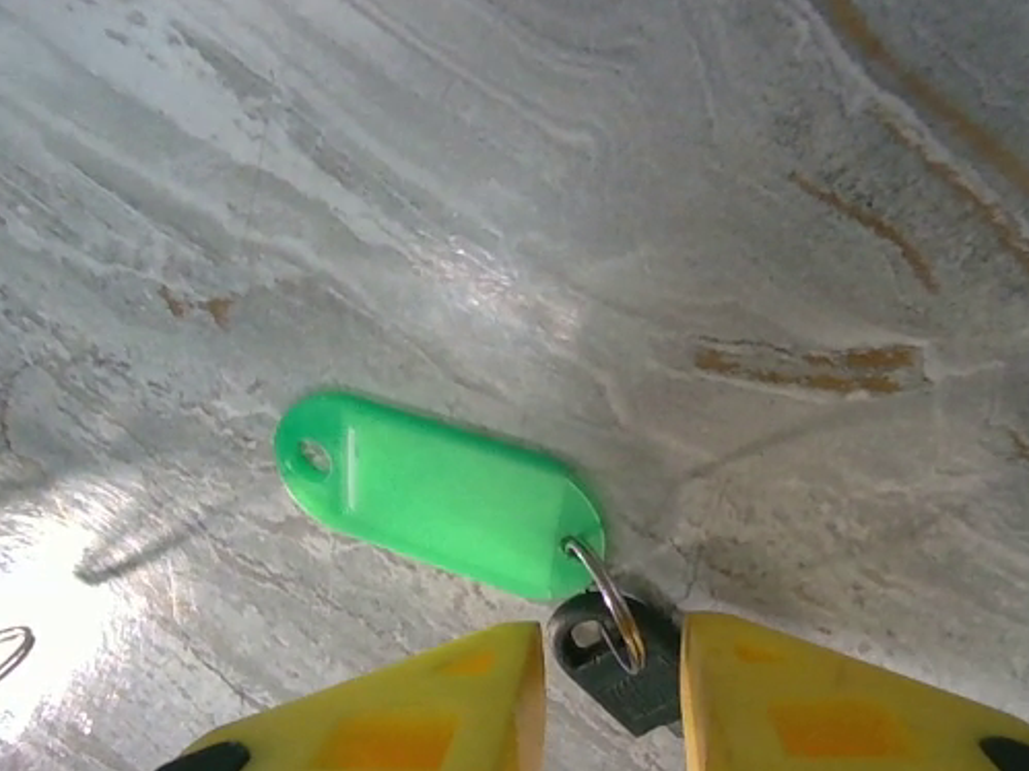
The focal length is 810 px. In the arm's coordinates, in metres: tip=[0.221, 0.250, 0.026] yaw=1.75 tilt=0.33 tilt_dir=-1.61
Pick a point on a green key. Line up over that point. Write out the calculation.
Green key: pixel (481, 506)
Spot straight below the gripper: (642, 592)
Offset right in the image ≈ -0.022 m
Offset up in the image ≈ 0.009 m
Image right, in the arm's axes = (cos(yaw), sin(yaw)) = (cos(1.75), sin(1.75)) = (-0.178, 0.984)
Image up, in the arm's axes = (-sin(yaw), cos(yaw)) = (-0.984, -0.178)
Move = offset right · image right + offset up · image up = -0.022 · (-0.178, 0.984) + 0.009 · (-0.984, -0.178) = (-0.005, -0.023) m
New position = tip + move = (0.221, 0.250) + (-0.005, -0.023) = (0.216, 0.227) m
Distance to move = √((-0.005)² + (-0.023)²) = 0.024 m
Lined up before the move (within 0.02 m)? 0.024 ≥ 0.02, so no
